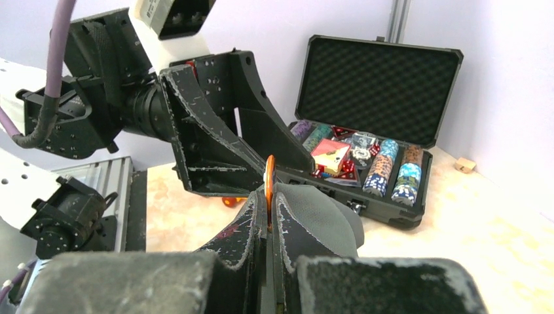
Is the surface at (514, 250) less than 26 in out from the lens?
yes

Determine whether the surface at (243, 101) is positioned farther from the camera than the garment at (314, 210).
yes

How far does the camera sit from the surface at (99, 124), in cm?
about 26.5 cm

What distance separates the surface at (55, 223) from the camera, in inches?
about 13.8 in

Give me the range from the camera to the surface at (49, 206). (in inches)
about 13.8 in

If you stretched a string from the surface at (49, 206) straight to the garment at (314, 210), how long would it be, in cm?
about 35.1 cm

